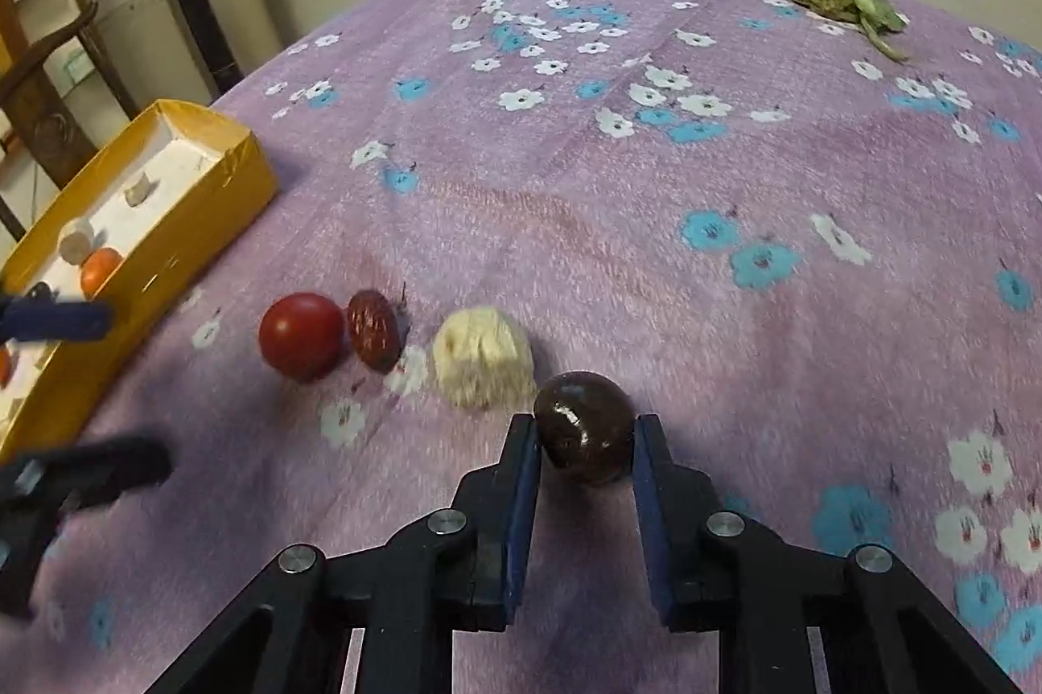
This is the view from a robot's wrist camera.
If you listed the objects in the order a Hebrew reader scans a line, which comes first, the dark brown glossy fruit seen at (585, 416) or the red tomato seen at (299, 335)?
The dark brown glossy fruit.

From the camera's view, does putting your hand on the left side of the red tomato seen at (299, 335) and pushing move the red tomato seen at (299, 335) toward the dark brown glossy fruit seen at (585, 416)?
Yes.

